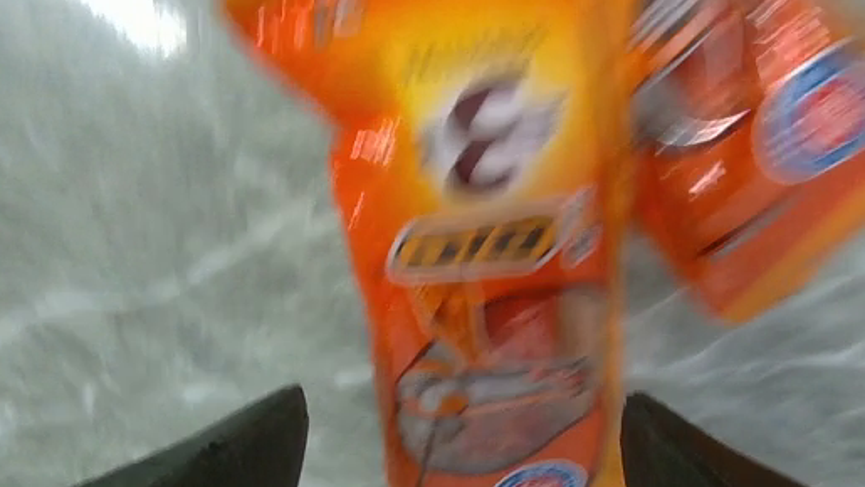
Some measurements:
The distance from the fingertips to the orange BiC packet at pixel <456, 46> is 7.6 centimeters.
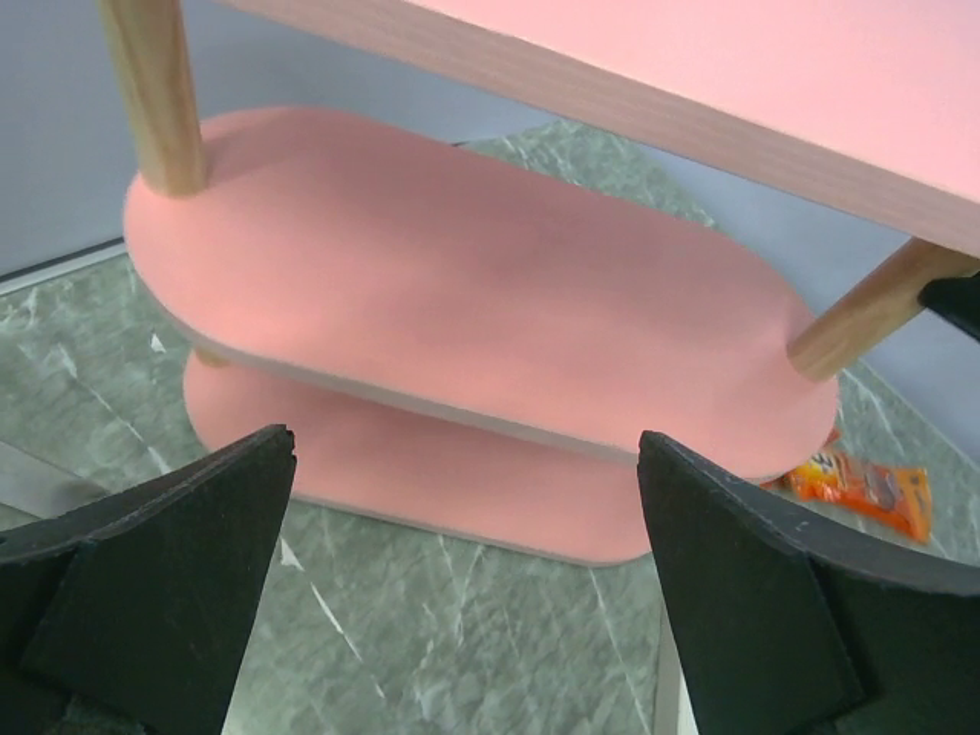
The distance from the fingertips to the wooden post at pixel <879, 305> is 24.7 centimeters.
